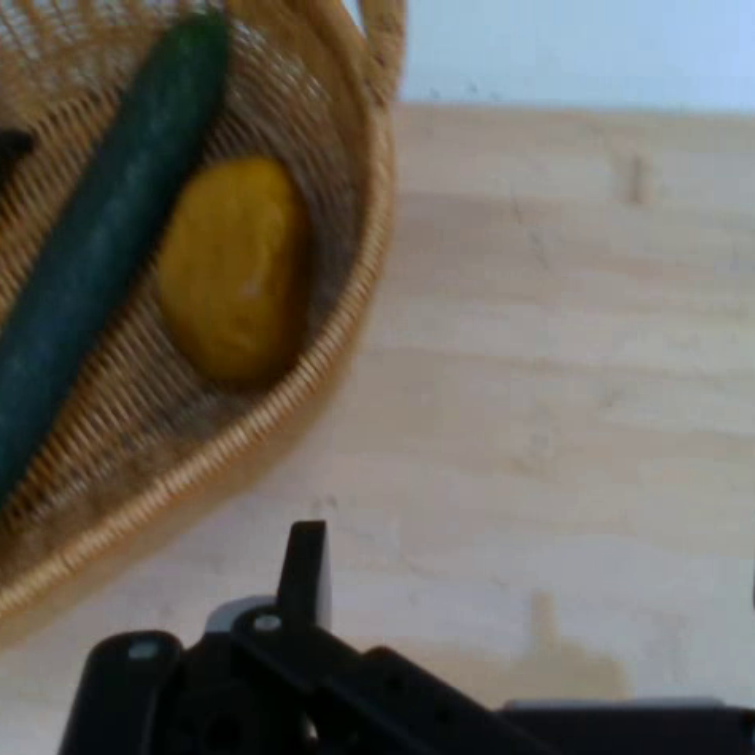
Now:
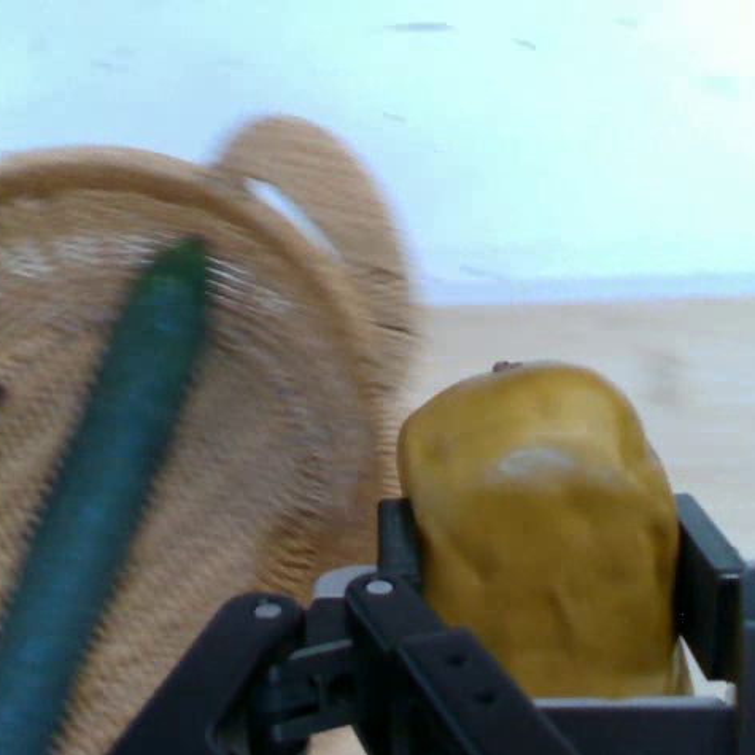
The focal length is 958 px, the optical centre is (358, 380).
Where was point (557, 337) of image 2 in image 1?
[540, 139]
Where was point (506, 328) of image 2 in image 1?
[495, 127]
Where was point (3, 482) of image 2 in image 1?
[24, 221]
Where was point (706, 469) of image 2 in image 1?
[660, 261]
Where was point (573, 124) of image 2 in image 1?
out of view
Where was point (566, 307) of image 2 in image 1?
[552, 113]
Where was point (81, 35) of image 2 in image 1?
out of view
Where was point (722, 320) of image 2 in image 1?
[690, 134]
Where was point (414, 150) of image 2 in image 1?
out of view
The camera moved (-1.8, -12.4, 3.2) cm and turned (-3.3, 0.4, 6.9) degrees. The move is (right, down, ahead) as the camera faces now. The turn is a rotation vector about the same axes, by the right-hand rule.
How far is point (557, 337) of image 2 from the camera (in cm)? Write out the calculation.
Match in image 1: (540, 139)
Lens distortion: small
Without the rotation = (540, 139) rotated by (3.3, -0.4, -6.9) degrees = (502, 60)
Parallax in y = 60 - 337 = -277 px
Pixels from centre = 60 - 380 = -320 px
Depth = (focal length * move down - pixels from centre * move ahead) / parallax = (958 * (-12.4) - (-320) * 3.2) / (-277) = (-11879.2 - (-1024)) / (-277) = -10855.2 / (-277) = 39.2 cm
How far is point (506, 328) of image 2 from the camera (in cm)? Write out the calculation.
Match in image 1: (495, 127)
Lens distortion: small
Without the rotation = (495, 127) rotated by (3.3, -0.4, -6.9) degrees = (455, 53)
Parallax in y = 53 - 328 = -275 px
Pixels from centre = 53 - 380 = -327 px
Depth = (focal length * move down - pixels from centre * move ahead) / parallax = (958 * (-12.4) - (-327) * 3.2) / (-275) = (-11879.2 - (-1046.4)) / (-275) = -10832.8 / (-275) = 39.4 cm
